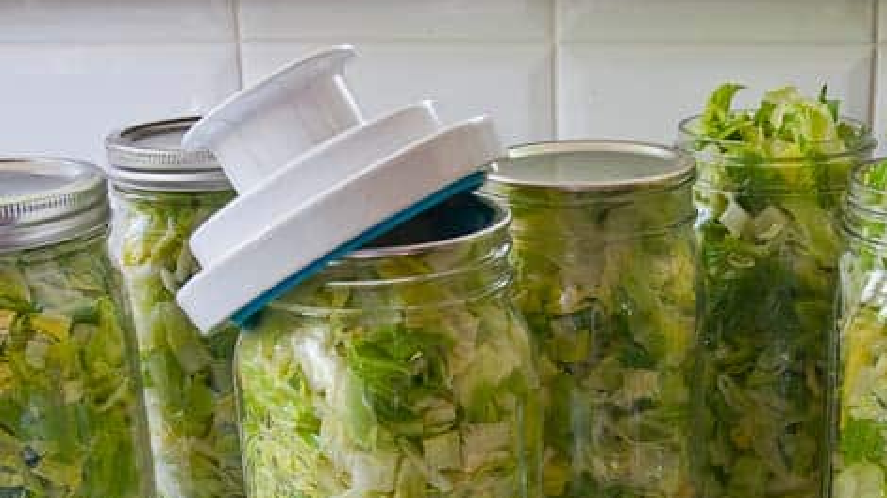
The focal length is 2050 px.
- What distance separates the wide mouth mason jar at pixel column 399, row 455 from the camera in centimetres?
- 67.9 cm
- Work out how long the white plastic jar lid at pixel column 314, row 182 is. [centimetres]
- 11.5 cm
